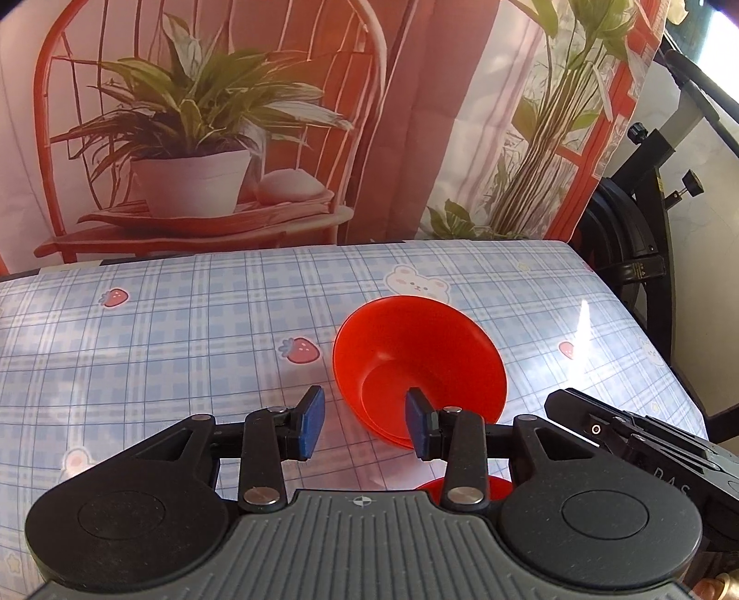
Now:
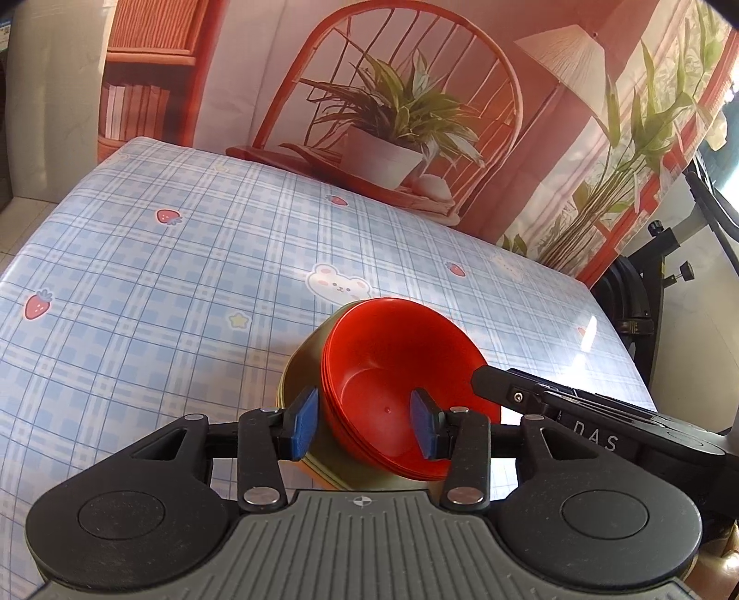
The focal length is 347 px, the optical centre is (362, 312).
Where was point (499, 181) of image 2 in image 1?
[386, 138]
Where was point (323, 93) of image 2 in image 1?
[80, 141]
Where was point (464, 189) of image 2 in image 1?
[338, 168]
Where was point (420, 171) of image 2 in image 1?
[256, 173]
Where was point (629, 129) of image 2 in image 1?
[568, 6]
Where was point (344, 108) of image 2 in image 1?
[112, 145]
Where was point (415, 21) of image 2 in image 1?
out of view
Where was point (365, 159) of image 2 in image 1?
[174, 193]
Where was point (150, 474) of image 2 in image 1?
on the gripper
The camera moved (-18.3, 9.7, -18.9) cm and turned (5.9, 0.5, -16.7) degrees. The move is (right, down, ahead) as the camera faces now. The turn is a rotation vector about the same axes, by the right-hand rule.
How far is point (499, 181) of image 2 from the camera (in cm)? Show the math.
Same point in image 1: (386, 138)
Lens distortion: too large to triangulate
Depth ≈ 60.1 cm
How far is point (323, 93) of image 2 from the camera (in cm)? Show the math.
Same point in image 1: (80, 141)
Lens distortion: too large to triangulate
Depth ≈ 45.2 cm
